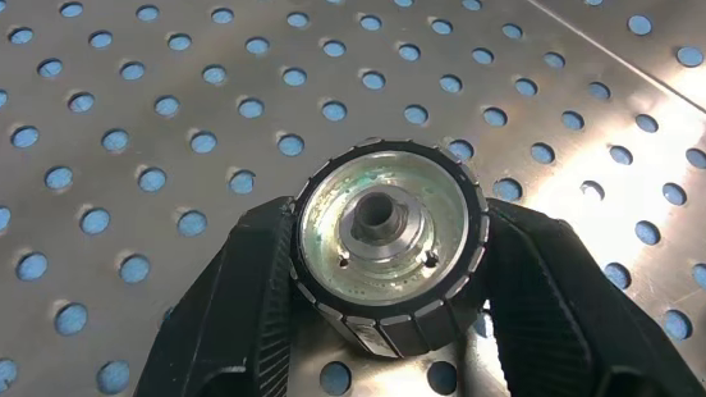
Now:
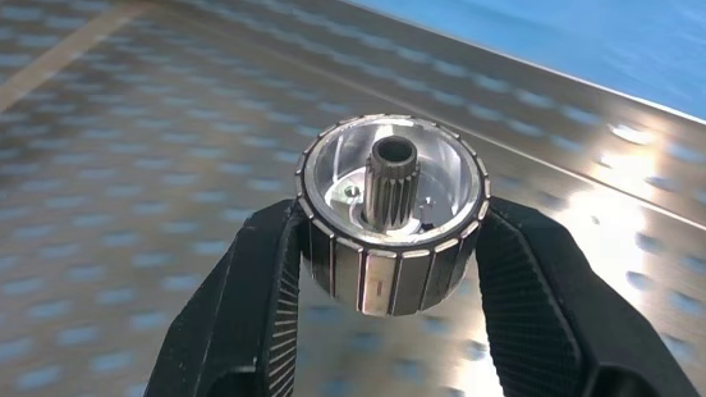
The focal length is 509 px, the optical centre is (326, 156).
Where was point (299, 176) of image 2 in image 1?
moved
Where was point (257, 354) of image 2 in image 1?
on the gripper
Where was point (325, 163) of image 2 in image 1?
moved
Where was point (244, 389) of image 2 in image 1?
on the gripper
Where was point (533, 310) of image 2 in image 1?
on the gripper
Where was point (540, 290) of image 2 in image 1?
on the gripper
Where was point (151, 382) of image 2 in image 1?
on the gripper
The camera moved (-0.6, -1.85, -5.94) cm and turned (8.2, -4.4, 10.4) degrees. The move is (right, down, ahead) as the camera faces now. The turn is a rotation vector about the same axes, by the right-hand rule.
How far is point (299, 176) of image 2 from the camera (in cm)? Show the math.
Same point in image 1: it moved, so can't triangulate
Depth by eye ≈ 9.4 cm
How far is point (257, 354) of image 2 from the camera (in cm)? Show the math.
Same point in image 1: it moves with the camera, so can't triangulate
Depth by eye ≈ 6.1 cm
